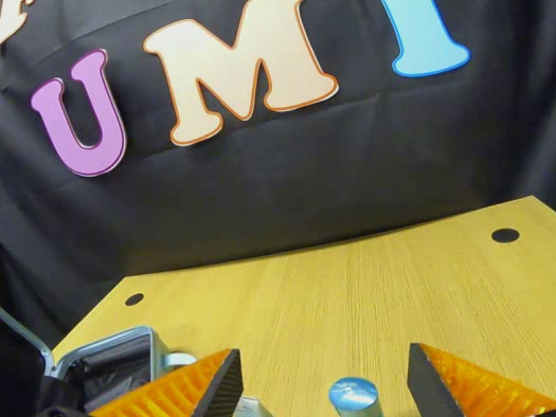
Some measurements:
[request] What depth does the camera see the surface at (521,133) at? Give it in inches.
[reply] 24.0
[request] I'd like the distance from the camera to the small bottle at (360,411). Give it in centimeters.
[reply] 19.6
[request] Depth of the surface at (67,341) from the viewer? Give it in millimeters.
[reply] 659
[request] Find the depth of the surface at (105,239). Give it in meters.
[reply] 0.858
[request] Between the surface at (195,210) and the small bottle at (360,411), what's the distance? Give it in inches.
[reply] 25.4
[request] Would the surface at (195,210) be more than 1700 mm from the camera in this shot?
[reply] No
